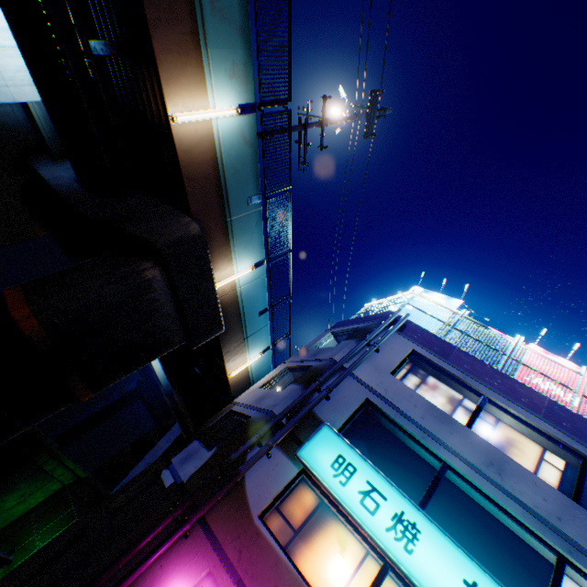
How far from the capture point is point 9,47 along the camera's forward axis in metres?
10.3

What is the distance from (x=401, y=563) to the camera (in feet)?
21.3

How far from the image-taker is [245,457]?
8.26 m

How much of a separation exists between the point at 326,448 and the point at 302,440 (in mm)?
723

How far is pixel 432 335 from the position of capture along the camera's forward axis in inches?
470

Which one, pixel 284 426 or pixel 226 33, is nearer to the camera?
pixel 226 33

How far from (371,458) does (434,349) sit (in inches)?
190

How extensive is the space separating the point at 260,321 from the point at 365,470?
7135 millimetres

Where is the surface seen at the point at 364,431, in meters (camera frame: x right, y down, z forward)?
(2.30, 4.47, 9.51)

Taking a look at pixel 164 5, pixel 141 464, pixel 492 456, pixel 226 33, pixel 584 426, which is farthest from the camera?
pixel 141 464

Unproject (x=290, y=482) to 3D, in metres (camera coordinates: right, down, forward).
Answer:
(-0.09, 5.08, 7.88)

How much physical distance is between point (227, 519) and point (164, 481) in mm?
2602

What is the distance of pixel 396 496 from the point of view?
747 cm

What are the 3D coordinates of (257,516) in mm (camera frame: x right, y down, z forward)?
(-889, 5481, 7203)

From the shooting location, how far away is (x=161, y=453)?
3438 cm

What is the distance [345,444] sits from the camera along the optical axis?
333 inches

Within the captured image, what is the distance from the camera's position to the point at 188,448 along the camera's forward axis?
10.1m

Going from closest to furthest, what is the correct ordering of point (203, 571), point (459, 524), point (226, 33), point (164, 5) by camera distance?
1. point (164, 5)
2. point (203, 571)
3. point (226, 33)
4. point (459, 524)

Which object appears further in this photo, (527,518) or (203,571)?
(527,518)

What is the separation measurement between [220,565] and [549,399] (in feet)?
35.8

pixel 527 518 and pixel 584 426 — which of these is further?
pixel 584 426

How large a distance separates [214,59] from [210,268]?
5166 mm

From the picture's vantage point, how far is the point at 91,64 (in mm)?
7793
